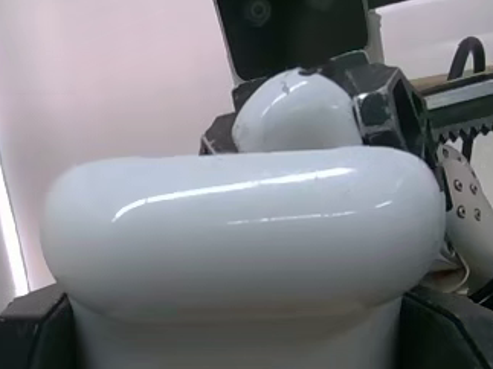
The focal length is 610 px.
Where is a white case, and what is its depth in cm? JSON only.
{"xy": [243, 290], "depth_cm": 7.6}
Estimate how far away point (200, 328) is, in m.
0.086
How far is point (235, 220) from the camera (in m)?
0.074
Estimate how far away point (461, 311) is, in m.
0.080
